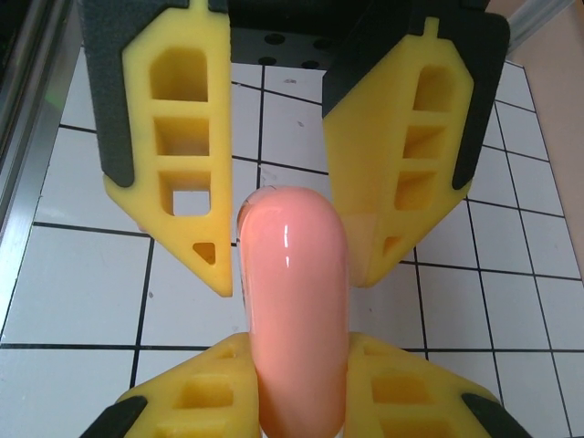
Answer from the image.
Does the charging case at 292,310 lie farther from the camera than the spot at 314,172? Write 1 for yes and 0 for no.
0
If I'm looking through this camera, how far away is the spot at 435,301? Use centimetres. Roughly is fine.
43 cm
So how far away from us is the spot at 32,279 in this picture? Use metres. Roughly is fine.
0.29 m
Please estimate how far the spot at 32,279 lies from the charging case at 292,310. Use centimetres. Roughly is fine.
31 cm
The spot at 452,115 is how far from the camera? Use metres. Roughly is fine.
0.08 m
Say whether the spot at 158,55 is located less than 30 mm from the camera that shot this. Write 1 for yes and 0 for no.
0
